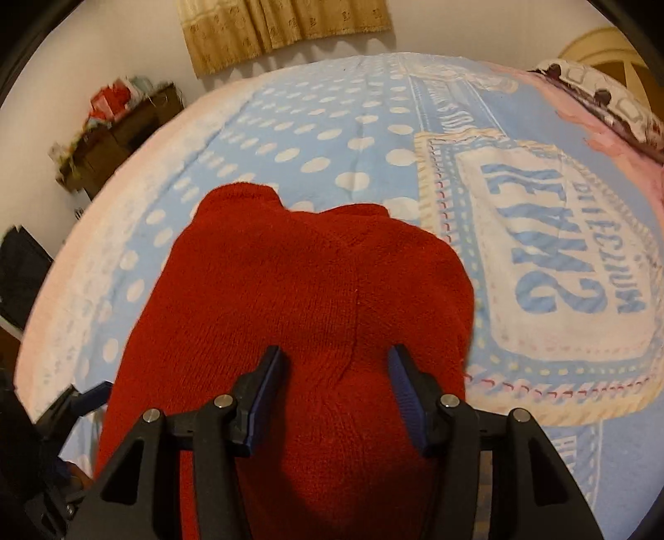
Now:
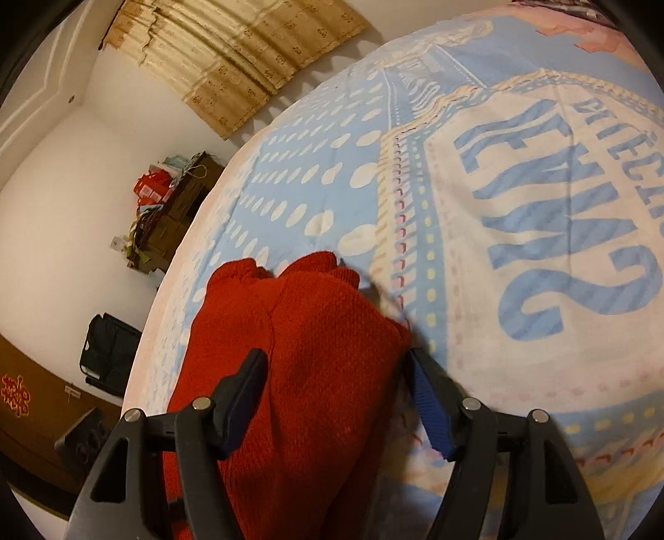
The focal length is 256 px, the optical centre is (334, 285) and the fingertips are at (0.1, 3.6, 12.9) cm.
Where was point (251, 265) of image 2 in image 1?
[274, 194]
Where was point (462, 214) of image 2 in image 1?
[493, 220]
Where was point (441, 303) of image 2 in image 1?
[481, 275]
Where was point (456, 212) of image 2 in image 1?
[488, 217]
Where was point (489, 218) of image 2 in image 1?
[509, 230]
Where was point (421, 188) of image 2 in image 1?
[459, 189]
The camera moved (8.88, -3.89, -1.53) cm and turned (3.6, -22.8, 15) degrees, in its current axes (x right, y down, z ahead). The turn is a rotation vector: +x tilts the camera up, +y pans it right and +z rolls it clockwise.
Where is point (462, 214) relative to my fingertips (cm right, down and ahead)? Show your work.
Match in image 1: (493, 220)
Lens distortion: too large to triangulate
Depth ~ 13.1 cm
Right of the camera ~ 7.4 cm
Down from the camera ~ -4.1 cm
Offset = (right, down, depth) - fingertips = (7.4, -4.1, 13.1) - (0.1, 3.6, 12.9) = (7.3, -7.7, 0.2) cm
Between the fingers? no
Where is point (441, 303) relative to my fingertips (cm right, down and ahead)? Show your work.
Match in image 1: (481, 275)
Lens distortion: too large to triangulate
Depth ~ 11.7 cm
Right of the camera ~ 5.2 cm
Down from the camera ~ 0.9 cm
Offset = (right, down, depth) - fingertips = (5.2, 0.9, 11.7) - (0.1, 3.6, 12.9) = (5.1, -2.7, -1.2) cm
Between the fingers? no
